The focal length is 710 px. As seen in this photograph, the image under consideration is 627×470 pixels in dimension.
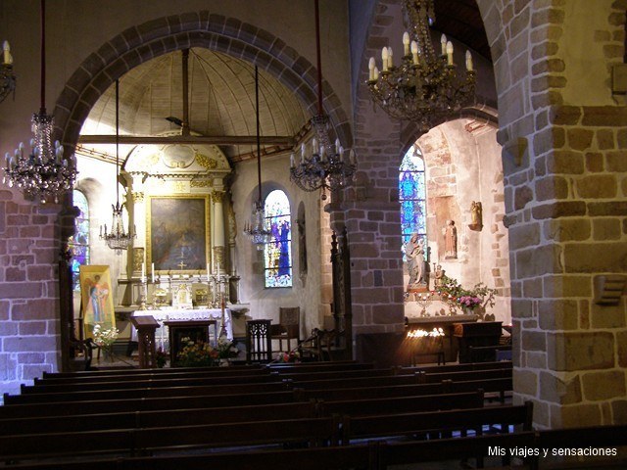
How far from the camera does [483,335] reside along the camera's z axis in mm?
13008

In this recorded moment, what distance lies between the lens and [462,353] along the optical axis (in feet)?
42.8

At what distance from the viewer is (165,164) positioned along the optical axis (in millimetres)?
18125

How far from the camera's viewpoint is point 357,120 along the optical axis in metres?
11.4

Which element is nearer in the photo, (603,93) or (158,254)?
(603,93)

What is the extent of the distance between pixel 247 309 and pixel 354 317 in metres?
6.86

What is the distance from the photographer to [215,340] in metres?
16.3

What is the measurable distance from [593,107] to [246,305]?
13.3 meters

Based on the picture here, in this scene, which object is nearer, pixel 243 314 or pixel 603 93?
pixel 603 93

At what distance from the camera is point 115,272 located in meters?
17.8

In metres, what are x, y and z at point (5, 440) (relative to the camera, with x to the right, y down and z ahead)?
(-1.72, 1.15, 3.98)

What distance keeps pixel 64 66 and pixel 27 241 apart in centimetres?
266

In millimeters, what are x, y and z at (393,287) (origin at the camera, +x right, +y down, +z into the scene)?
(1275, 837, 11367)

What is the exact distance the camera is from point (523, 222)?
216 inches

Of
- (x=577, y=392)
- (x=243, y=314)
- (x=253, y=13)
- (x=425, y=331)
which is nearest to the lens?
(x=577, y=392)

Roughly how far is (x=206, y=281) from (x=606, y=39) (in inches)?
543

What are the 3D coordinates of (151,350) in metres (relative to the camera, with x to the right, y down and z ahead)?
(-2.60, 1.84, 11.40)

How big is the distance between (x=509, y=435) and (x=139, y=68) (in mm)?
14136

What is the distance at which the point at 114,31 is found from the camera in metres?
10.8

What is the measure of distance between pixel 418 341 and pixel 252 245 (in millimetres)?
5868

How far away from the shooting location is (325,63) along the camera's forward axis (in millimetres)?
11500

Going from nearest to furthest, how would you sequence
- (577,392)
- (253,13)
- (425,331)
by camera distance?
(577,392)
(253,13)
(425,331)
